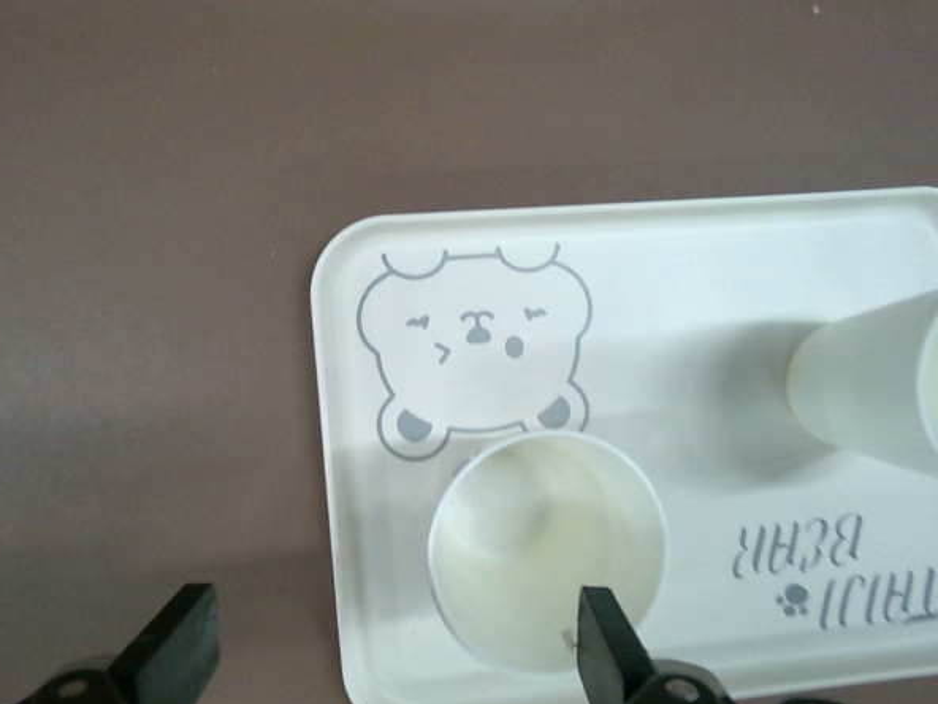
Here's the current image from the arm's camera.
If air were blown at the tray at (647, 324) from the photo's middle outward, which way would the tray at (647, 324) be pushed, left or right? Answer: right
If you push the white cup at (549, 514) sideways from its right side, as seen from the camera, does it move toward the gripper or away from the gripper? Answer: toward the gripper
